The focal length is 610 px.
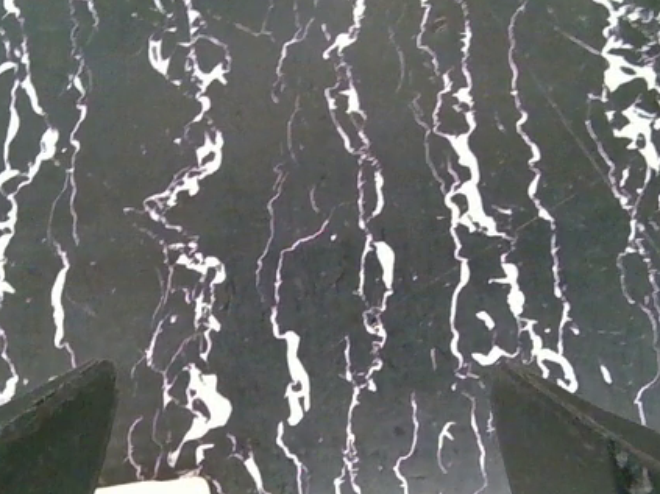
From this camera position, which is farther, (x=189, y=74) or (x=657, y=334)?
(x=189, y=74)

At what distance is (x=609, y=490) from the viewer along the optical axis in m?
0.091

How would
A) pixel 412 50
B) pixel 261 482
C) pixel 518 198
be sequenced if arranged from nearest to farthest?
1. pixel 261 482
2. pixel 518 198
3. pixel 412 50

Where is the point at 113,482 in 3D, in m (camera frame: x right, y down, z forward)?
(-0.126, 0.136, 0.338)

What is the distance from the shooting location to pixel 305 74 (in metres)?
0.383

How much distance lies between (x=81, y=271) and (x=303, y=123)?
162 millimetres

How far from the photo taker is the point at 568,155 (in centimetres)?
35.9

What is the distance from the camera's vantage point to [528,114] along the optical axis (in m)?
0.366

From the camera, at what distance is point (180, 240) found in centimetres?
36.7

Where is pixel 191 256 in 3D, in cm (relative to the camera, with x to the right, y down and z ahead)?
(-8.3, 0.6, 36.4)

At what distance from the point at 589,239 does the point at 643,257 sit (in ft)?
0.100

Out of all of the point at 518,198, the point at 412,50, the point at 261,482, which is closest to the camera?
the point at 261,482

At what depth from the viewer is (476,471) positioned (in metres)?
0.324

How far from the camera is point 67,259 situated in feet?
1.215

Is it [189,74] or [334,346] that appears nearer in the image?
[334,346]

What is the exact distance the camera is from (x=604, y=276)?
0.342 metres

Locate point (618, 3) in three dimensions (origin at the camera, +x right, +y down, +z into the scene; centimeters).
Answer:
(16.9, -14.2, 37.6)

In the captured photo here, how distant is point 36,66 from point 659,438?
418 millimetres

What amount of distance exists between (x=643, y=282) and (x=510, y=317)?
74 millimetres

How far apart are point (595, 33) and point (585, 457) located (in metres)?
0.337

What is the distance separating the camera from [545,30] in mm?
376

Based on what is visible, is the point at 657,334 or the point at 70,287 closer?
the point at 657,334

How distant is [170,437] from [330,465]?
9.3 centimetres
